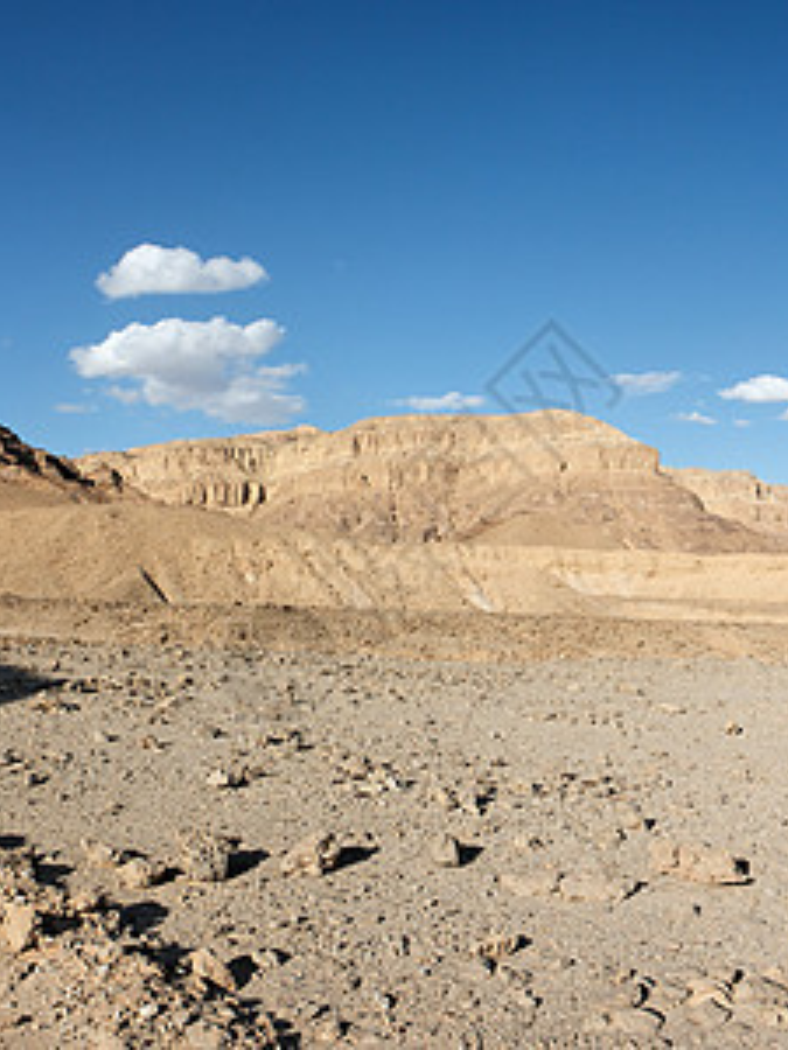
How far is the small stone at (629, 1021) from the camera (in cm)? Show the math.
Opposite edges: (597, 1019), (662, 1024)
Real span ~ 31.0 cm
Span in pixels = sqrt((662 - 597)**2 + (1024 - 1019)**2) = 65 px
Focal length ~ 1150 px
Depth = focal length * real span / span in pixels = 1150 * 31.0 / 65 = 548.5 cm
